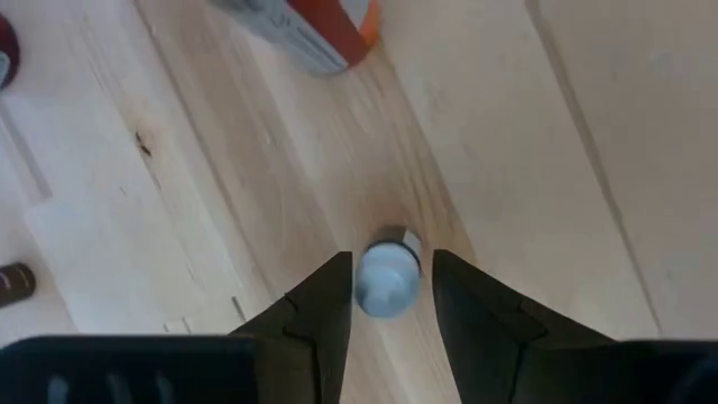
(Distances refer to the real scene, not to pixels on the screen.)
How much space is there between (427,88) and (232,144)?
0.245 feet

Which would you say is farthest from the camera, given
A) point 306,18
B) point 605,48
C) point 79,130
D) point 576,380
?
point 79,130

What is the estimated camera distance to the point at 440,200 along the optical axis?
0.13 meters

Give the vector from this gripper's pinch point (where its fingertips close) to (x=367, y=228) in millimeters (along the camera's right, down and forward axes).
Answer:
(-8, -11, 22)

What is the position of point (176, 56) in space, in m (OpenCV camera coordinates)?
(-0.071, -0.057, 0.137)

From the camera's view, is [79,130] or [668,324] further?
[79,130]

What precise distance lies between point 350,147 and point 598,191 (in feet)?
0.27

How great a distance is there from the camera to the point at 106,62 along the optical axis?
144 millimetres

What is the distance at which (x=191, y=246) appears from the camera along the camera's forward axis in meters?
0.15

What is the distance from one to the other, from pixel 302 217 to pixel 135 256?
3.07 inches

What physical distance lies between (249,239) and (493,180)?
0.303 feet

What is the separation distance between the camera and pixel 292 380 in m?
0.05

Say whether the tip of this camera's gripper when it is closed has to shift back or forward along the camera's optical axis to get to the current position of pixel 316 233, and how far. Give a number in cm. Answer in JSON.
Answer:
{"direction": "forward", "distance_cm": 2.6}

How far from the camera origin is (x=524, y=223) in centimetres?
12.1

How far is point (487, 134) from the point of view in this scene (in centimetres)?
12.0

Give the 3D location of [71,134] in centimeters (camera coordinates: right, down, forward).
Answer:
(-12.3, -3.0, 15.2)

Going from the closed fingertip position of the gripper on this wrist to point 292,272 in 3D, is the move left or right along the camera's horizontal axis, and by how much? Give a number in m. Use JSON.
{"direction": "left", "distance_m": 0.037}

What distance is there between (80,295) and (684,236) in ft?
0.77

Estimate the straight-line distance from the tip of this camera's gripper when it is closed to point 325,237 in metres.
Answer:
0.04

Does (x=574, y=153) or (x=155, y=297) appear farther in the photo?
(x=155, y=297)

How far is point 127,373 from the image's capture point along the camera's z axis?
36 millimetres

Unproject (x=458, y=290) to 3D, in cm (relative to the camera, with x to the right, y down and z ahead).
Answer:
(2.2, 1.9, 8.3)

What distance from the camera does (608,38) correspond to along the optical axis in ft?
0.36

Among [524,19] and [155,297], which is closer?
[524,19]

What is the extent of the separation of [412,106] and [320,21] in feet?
0.16

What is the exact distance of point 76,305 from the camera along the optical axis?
0.16 meters

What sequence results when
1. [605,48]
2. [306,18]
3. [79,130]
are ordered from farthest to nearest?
[79,130]
[605,48]
[306,18]
